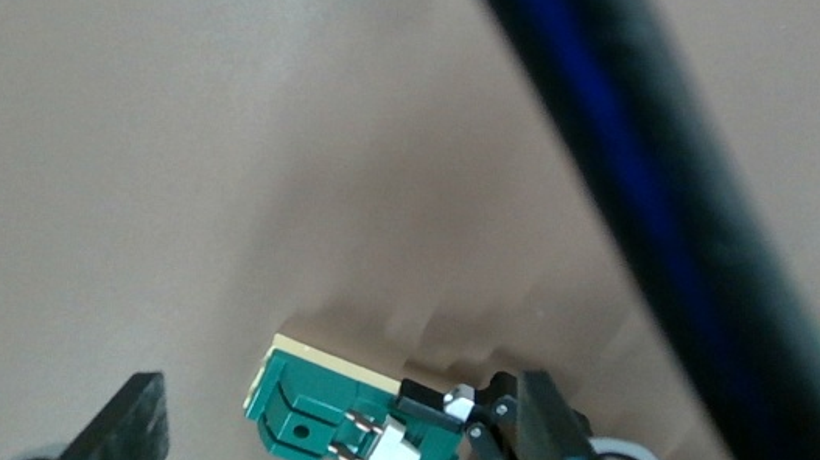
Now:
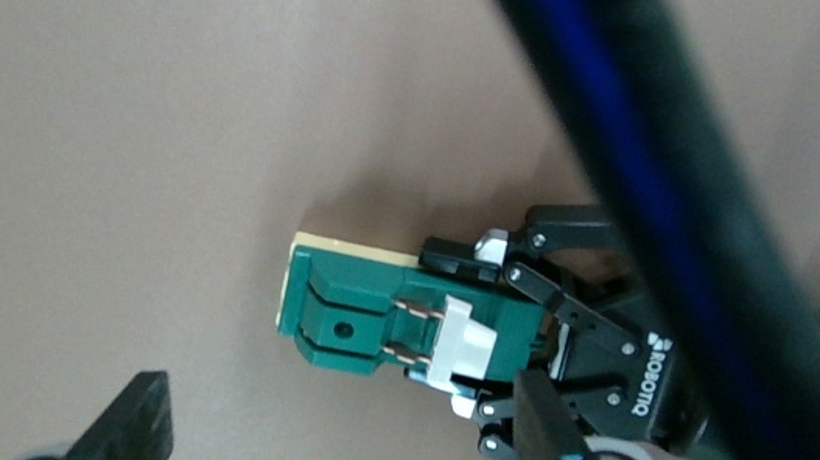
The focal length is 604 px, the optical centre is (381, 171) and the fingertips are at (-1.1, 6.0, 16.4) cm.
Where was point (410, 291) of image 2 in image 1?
[359, 406]
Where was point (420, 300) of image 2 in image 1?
[365, 414]
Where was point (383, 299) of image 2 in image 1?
[339, 413]
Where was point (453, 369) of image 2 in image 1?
out of view
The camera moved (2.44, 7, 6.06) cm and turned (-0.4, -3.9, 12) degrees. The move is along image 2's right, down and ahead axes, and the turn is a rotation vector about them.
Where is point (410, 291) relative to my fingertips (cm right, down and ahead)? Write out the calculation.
In image 1: (359, 406)
Lens distortion: small
With the camera's turn undone = (359, 406) rotated by (0.4, 3.9, -12) degrees = (449, 397)
Shift in y = 397 - 291 = 106 px
Pixels from centre = 397 - 171 = 226 px
Depth = (focal length * move down - pixels from centre * move ahead) / shift = (604 * 7 - 226 * 6.06) / 106 = (4228 - 1369.56) / 106 = 2858.44 / 106 = 27.0 cm
Right of the camera = (x - centre x) * depth / focal length = (410 - 381) * 27.0 / 604 = 1.3 cm
Down from the camera = (y - centre y) * depth / focal length = (291 - 171) * 27.0 / 604 = 5.4 cm
Offset = (right, down, depth) - fingertips = (1.3, 5.4, 27.0) - (-1.1, 6.0, 16.4) = (2.4, -0.6, 10.6) cm
Between the fingers? no
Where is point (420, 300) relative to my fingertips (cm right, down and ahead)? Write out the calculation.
In image 1: (365, 414)
Lens distortion: small
With the camera's turn undone = (365, 414) rotated by (0.4, 3.9, -12) degrees = (456, 404)
Shift in y = 404 - 300 = 104 px
Pixels from centre = 404 - 171 = 233 px
Depth = (focal length * move down - pixels from centre * move ahead) / shift = (604 * 7 - 233 * 6.06) / 104 = (4228 - 1411.98) / 104 = 2816.02 / 104 = 27.1 cm
Right of the camera = (x - centre x) * depth / focal length = (420 - 381) * 27.1 / 604 = 1.7 cm
Down from the camera = (y - centre y) * depth / focal length = (300 - 171) * 27.1 / 604 = 5.8 cm
Offset = (right, down, depth) - fingertips = (1.7, 5.8, 27.1) - (-1.1, 6.0, 16.4) = (2.8, -0.2, 10.7) cm
Between the fingers? no
